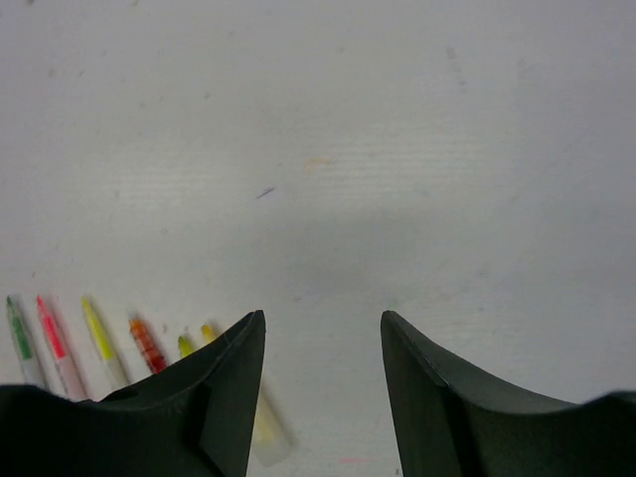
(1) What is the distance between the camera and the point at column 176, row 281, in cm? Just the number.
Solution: 25.9
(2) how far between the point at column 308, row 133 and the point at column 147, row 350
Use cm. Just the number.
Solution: 17.8
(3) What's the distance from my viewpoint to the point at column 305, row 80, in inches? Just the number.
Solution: 9.4
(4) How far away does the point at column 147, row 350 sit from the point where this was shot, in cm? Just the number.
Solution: 26.1
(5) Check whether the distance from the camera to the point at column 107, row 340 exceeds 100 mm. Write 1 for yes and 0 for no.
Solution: 1
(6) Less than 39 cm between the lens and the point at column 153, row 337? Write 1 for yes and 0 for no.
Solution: 1
